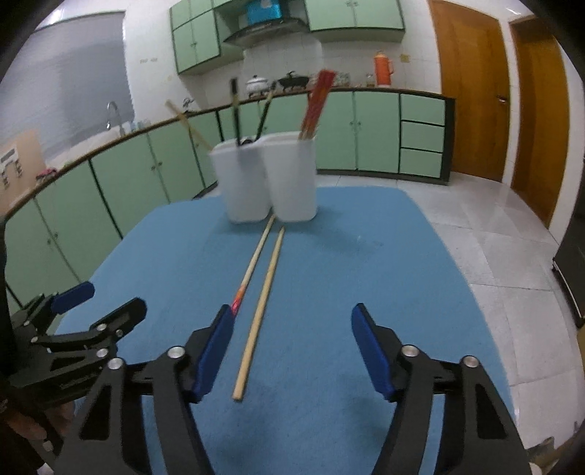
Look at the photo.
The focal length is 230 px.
Input: Find which of the white holder at (269, 179) and the surface at (167, 201) lies farther from the camera.
Output: the surface at (167, 201)
Input: Relative to the blue mat at (366, 256), how far back does the surface at (458, 260) sit in mm?
Output: 631 millimeters
Input: How far apart, point to point, are the surface at (267, 187) and the white holder at (269, 179) in mm?
Output: 17 millimeters
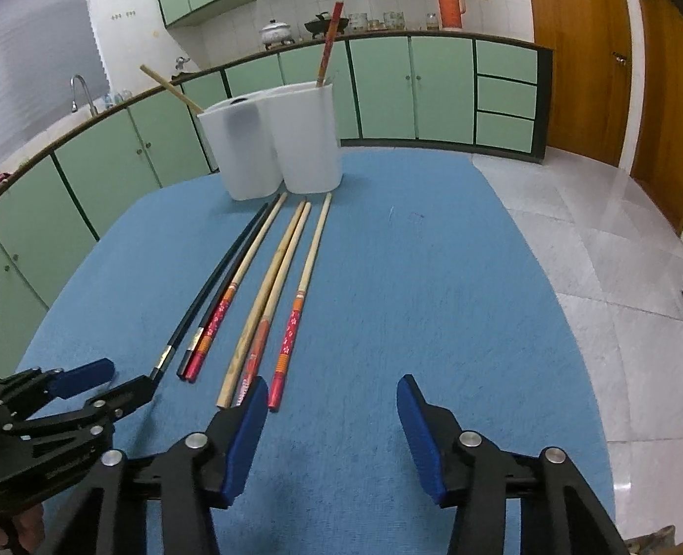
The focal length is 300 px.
Input: Find which of the surface at (392, 537) and the surface at (119, 406) lies farther from the camera.
Output: the surface at (119, 406)
Input: Relative to the red-patterned chopsticks at (291, 323), how far back does the bamboo chopstick at (169, 89) sit in mm?
Output: 44 millimeters
Input: How far apart, point to point, are the bamboo chopstick at (169, 89) and the surface at (165, 276) in mm?
Output: 204 millimeters
